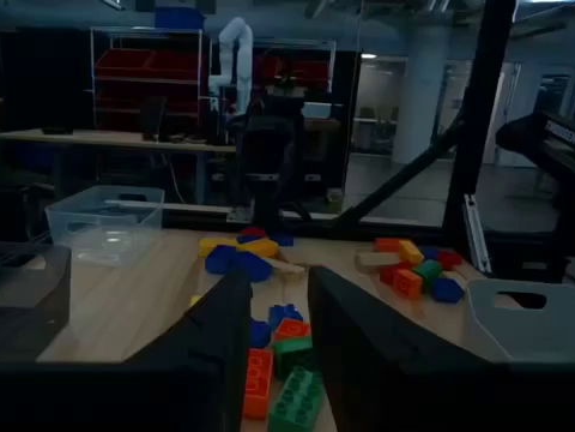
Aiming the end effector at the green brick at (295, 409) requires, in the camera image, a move down.
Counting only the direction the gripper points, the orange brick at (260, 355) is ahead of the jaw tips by two hundred five millimetres.
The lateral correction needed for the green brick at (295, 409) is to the right.
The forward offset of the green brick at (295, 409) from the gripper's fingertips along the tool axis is one hundred forty-two millimetres.
